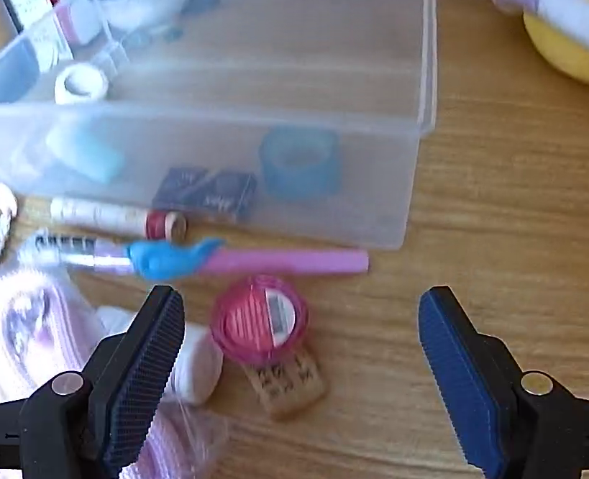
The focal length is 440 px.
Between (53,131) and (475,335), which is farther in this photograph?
(53,131)

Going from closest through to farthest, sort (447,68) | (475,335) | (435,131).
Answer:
(475,335) → (435,131) → (447,68)

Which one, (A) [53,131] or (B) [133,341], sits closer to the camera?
(B) [133,341]

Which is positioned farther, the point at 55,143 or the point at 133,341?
the point at 55,143

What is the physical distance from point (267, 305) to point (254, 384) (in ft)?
0.097

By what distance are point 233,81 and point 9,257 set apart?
185 millimetres

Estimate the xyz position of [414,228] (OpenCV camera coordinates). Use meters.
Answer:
(0.055, -0.004, 0.198)

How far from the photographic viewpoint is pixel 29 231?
0.232 meters

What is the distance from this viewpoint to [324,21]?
0.870ft

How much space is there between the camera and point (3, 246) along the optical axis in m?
0.219

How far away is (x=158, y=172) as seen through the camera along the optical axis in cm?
18.8

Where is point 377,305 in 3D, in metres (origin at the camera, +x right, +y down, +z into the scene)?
(0.034, 0.027, 0.178)

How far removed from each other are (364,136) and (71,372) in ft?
0.359

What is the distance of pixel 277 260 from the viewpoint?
0.178m

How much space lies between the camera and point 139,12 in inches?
11.61

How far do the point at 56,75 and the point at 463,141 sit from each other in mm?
276

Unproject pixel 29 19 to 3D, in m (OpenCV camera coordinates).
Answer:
(-0.252, -0.198, 0.327)

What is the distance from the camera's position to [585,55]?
0.192 m

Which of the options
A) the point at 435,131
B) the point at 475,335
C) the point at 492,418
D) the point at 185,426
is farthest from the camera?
the point at 435,131

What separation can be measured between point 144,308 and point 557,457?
93 mm

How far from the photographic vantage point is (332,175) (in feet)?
0.528

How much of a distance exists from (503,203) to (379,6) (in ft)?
0.475

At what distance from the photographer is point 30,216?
23.9cm
